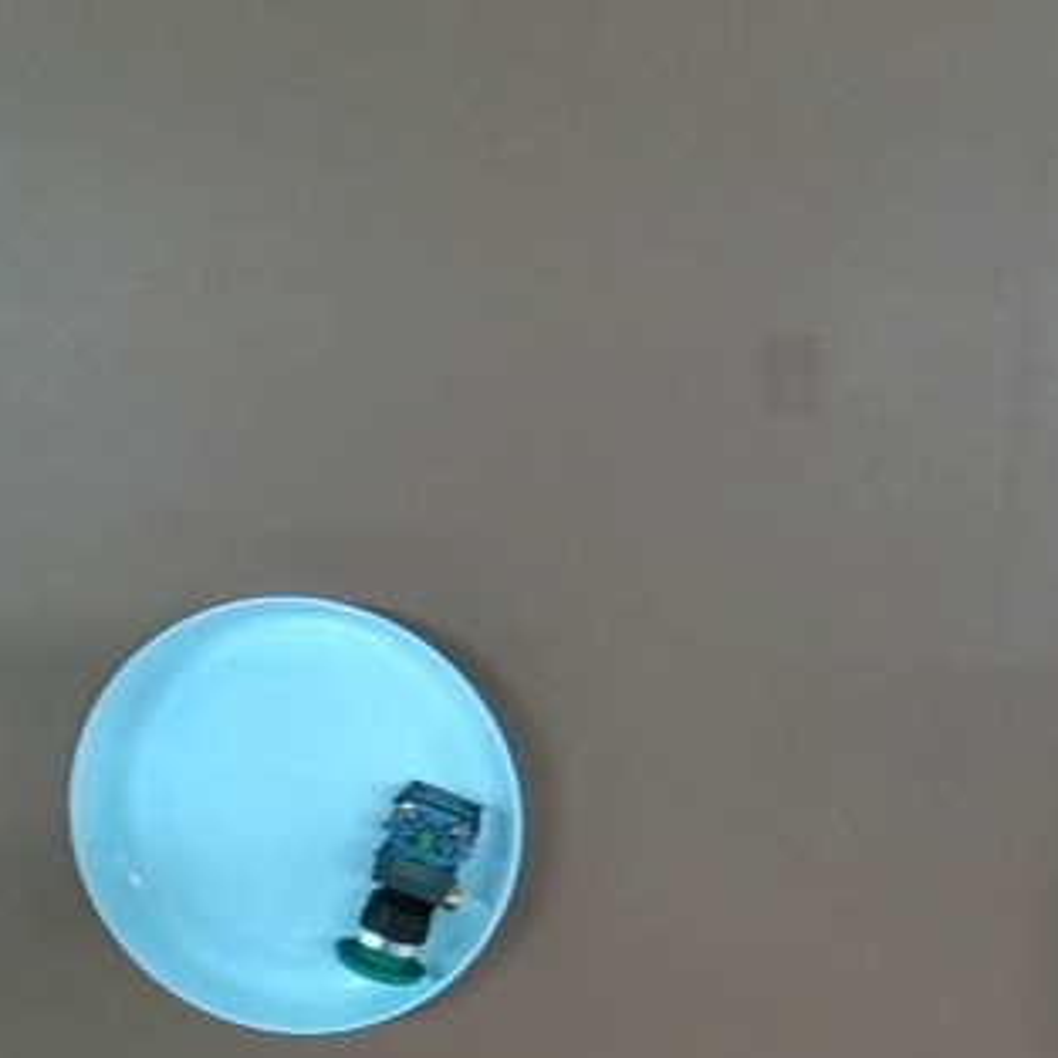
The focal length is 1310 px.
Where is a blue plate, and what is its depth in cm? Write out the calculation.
Position in the image: (251, 741)
Endpoints: (72, 816), (522, 816)
Apparent size = 522 − 72 = 450 px
Physical size ≈ 18.4 cm
Depth = focal length × physical size / apparent size = 1310 × 18.4 / 450 = 53.6 cm
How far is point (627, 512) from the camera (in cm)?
52.9
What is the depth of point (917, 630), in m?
0.537
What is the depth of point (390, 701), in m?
0.540
